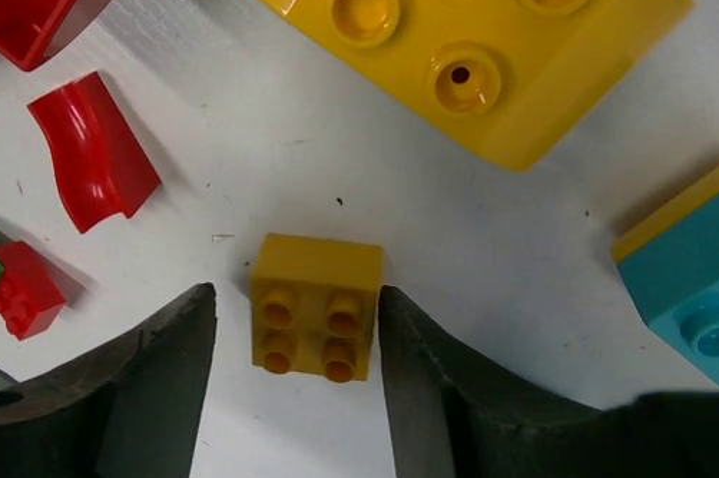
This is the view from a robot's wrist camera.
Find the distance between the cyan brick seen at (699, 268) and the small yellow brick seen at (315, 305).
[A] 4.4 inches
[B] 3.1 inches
B
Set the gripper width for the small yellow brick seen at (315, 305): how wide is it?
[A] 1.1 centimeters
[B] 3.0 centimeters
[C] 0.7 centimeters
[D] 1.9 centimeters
B
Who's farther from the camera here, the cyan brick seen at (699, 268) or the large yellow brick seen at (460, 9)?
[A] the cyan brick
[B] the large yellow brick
A
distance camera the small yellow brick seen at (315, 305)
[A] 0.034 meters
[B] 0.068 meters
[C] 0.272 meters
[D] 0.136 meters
D
